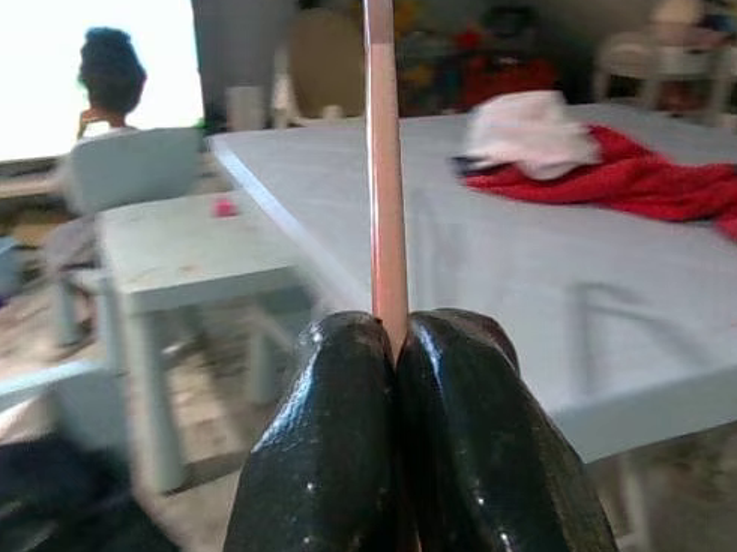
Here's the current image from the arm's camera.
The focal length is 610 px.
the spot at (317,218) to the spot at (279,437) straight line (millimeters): 525
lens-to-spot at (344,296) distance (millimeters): 460
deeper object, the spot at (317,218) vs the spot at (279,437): spot at (317,218)
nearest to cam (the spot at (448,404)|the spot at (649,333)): spot at (448,404)
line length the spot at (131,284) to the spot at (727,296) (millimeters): 953
